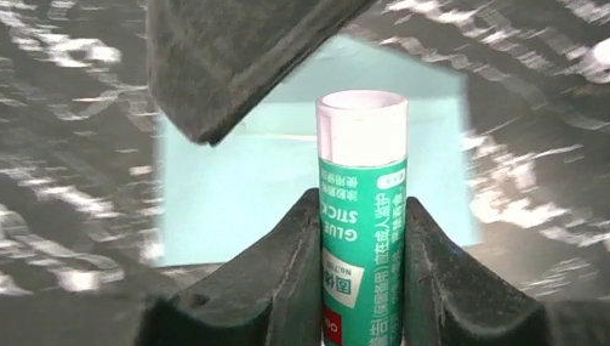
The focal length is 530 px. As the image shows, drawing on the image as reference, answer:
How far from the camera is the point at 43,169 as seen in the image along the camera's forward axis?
381mm

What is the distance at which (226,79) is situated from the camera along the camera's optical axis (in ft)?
0.261

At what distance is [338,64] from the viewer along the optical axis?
14.94 inches

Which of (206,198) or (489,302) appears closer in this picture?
(489,302)

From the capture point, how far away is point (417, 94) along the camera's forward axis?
384 mm

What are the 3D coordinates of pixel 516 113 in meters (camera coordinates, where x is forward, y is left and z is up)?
(0.385, -0.162, 0.045)

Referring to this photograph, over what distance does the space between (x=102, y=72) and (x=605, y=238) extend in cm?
38.9

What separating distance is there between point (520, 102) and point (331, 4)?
0.356 metres

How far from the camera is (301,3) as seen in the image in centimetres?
7.3

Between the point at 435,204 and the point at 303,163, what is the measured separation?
0.326 feet

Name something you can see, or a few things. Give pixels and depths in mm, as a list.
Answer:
- glue stick [360,146]: 103 mm

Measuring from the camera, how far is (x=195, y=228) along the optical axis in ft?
1.220

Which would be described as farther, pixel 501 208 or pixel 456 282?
pixel 501 208

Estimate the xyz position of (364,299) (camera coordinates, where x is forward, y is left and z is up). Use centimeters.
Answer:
(11.5, -1.3, -2.7)

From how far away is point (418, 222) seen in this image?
11.5 centimetres

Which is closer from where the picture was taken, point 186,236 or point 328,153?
point 328,153

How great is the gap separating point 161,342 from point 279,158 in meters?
0.338

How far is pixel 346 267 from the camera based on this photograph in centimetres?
11.4
